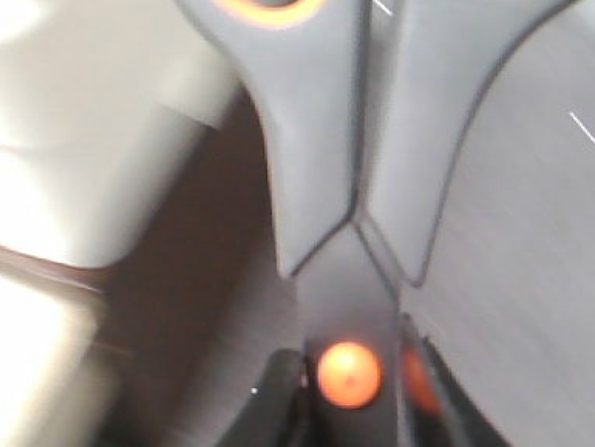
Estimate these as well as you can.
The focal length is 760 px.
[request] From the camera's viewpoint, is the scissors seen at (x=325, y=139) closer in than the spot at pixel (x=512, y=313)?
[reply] yes
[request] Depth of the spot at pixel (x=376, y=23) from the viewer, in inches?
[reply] 4.2 inches.
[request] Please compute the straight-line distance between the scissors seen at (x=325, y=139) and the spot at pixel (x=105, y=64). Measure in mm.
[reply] 149 millimeters
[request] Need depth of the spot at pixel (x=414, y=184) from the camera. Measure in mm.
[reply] About 104 millimeters.
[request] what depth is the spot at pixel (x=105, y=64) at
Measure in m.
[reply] About 0.235 meters from the camera.
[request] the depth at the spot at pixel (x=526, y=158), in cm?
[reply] Close to 56.5 centimeters.
